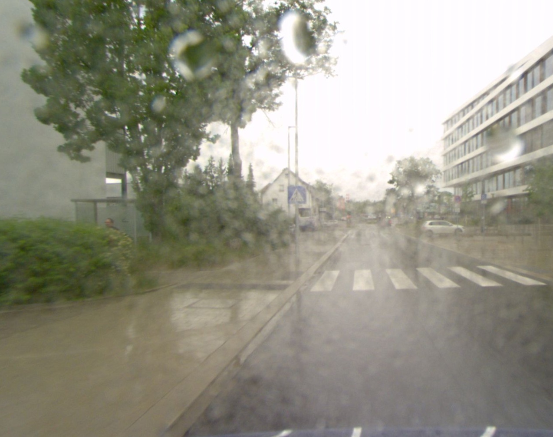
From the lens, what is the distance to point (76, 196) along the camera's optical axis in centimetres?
2119

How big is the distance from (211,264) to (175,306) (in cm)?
585

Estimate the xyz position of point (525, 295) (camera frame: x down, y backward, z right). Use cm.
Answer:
(166, -760, 540)

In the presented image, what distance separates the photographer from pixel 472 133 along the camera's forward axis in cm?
7343

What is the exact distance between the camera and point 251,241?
20.0 metres

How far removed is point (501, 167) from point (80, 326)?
64920 millimetres

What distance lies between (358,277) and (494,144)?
61.7 meters

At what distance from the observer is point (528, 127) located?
4853cm

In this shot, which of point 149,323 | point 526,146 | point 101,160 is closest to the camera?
point 149,323

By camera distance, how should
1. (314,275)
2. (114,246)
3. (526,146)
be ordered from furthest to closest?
(526,146) → (314,275) → (114,246)

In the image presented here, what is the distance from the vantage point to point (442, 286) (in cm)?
933

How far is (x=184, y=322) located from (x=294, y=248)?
17.6 metres

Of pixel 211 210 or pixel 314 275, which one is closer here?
pixel 314 275

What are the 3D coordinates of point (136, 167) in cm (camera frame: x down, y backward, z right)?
(-179, -1540, -468)

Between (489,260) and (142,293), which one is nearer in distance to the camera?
(142,293)

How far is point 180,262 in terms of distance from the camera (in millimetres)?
14236

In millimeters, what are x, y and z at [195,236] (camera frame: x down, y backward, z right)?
(950, -21720, -3872)

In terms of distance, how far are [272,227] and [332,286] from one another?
38.9ft

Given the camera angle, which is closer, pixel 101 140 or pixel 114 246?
pixel 114 246

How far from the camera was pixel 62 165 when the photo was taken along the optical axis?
20384mm

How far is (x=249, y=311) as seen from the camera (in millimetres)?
7786

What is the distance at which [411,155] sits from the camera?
2929 inches

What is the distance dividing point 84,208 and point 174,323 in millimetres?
13705
